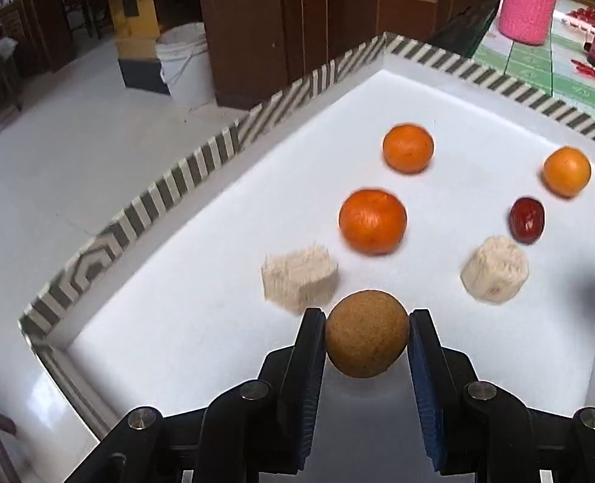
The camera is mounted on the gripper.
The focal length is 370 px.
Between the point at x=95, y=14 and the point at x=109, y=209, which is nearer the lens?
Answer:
The point at x=109, y=209.
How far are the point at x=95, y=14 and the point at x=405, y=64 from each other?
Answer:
4.28 metres.
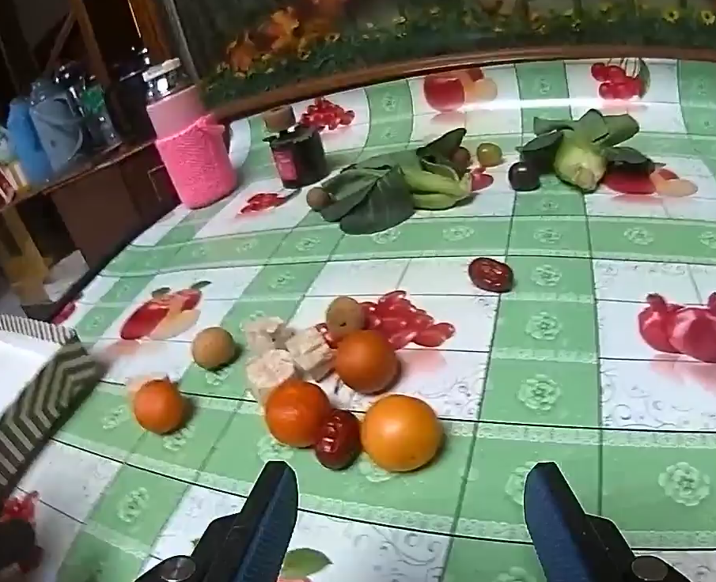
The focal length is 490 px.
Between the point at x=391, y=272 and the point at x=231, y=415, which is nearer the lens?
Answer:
The point at x=231, y=415.
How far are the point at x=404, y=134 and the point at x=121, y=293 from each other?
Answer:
0.38 metres.
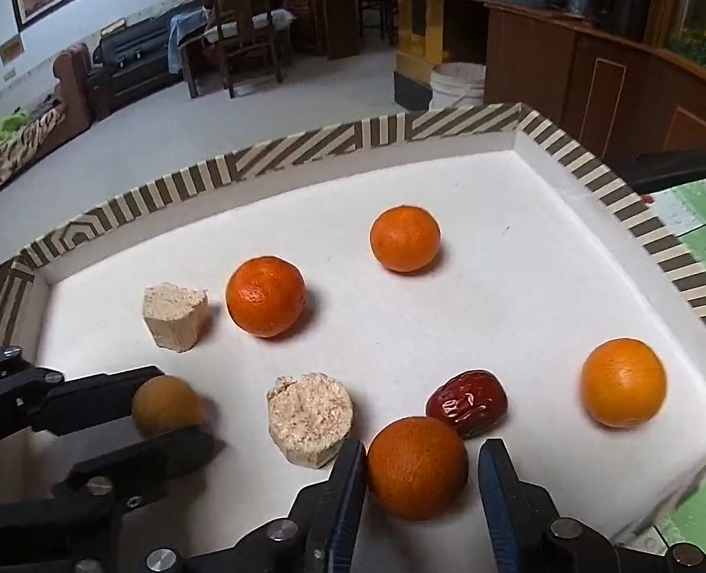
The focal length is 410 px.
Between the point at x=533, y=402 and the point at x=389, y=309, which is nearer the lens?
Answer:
The point at x=533, y=402.
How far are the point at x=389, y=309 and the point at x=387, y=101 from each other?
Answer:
2.42 metres.
